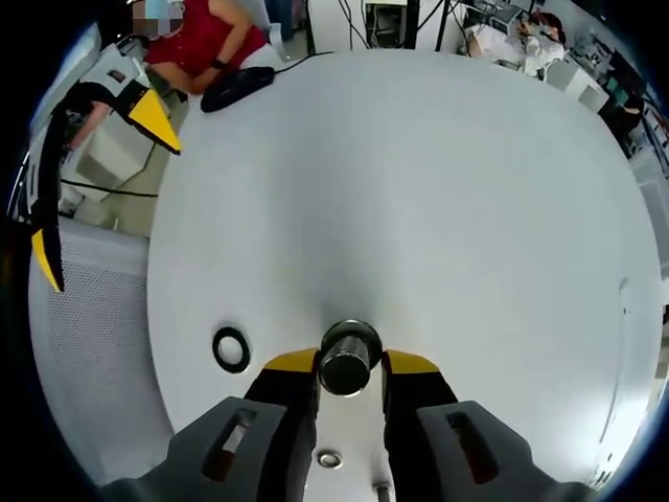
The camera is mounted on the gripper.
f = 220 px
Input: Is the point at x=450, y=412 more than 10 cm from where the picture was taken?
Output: no
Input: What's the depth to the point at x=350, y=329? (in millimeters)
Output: 127 mm
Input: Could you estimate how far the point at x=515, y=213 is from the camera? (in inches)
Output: 5.9 in
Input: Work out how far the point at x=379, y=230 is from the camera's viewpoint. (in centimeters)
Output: 15.6 cm
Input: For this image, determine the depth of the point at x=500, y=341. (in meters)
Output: 0.125 m
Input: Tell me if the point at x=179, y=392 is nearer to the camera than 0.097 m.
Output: no
